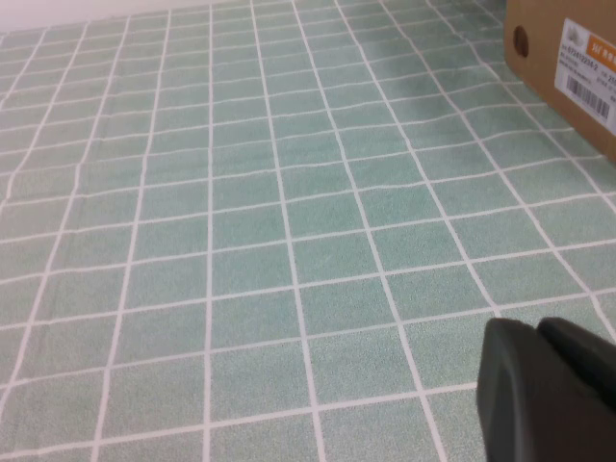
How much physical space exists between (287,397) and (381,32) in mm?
426

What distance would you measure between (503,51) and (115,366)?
0.418m

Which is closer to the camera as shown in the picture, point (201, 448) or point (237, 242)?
point (201, 448)

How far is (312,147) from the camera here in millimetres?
423

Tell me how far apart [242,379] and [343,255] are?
0.096 m

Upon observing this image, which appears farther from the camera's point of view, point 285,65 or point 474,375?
point 285,65

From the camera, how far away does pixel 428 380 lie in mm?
261

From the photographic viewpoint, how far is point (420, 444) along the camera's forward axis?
238mm

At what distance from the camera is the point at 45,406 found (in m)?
0.270

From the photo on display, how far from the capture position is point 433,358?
27.0cm

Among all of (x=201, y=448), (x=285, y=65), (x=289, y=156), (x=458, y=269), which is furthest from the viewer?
(x=285, y=65)

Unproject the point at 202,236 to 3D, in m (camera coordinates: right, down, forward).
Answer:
(-0.063, -0.002, 0.356)

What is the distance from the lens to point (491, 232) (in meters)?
0.333

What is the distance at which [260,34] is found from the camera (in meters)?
0.602

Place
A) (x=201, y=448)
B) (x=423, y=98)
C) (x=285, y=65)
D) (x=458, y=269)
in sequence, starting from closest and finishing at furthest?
(x=201, y=448)
(x=458, y=269)
(x=423, y=98)
(x=285, y=65)

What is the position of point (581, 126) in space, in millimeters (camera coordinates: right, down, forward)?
(187, -77, 397)

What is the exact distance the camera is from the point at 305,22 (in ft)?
2.022

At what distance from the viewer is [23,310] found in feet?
1.052

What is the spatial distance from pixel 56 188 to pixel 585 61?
364 millimetres

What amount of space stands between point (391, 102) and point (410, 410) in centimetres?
28.2

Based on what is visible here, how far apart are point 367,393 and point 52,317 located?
0.571 ft

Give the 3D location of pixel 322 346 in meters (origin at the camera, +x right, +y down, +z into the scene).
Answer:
(0.009, 0.052, 0.281)

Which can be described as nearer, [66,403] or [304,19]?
[66,403]
